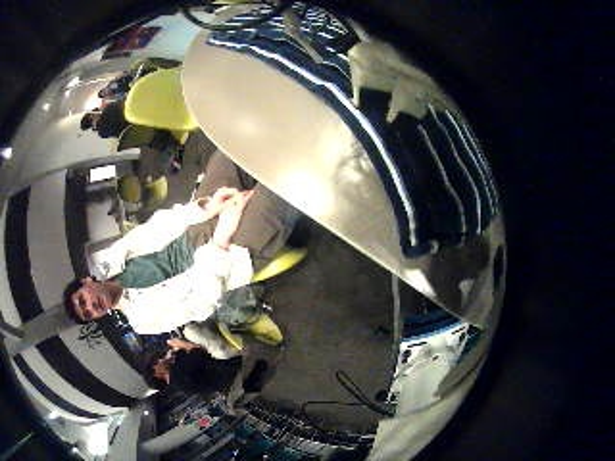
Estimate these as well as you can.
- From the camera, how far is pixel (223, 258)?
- 439 mm
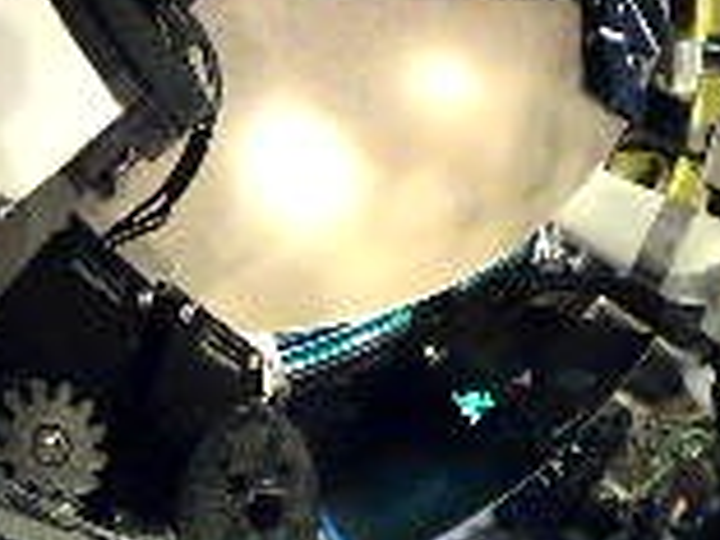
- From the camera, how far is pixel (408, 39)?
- 121 mm
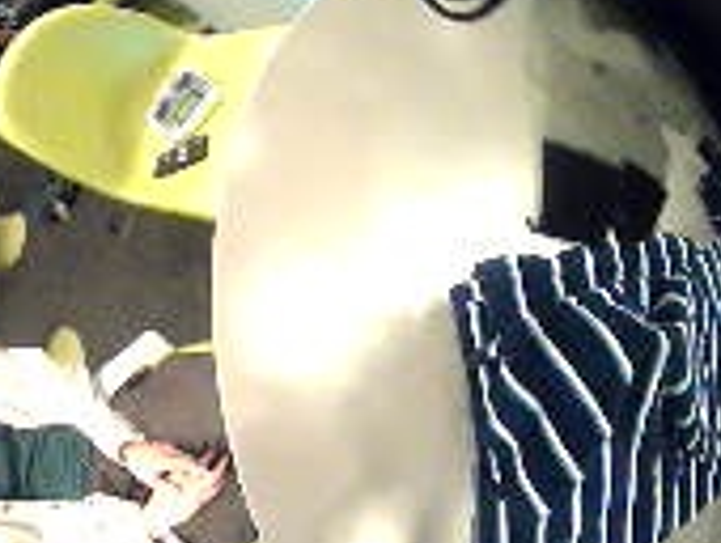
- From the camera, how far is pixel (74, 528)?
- 267 mm
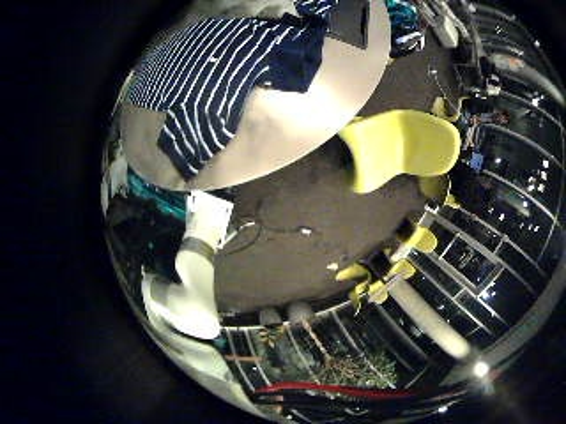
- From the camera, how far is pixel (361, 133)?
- 702 mm
